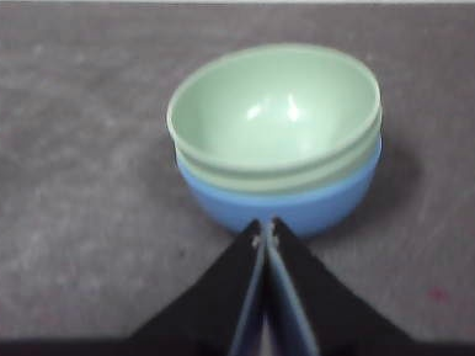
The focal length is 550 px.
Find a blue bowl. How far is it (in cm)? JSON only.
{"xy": [313, 211], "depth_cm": 32.1}
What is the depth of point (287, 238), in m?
0.118
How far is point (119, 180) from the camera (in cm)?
43.9
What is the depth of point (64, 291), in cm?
34.0
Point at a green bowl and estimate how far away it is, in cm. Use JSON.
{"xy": [275, 118], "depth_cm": 40.7}
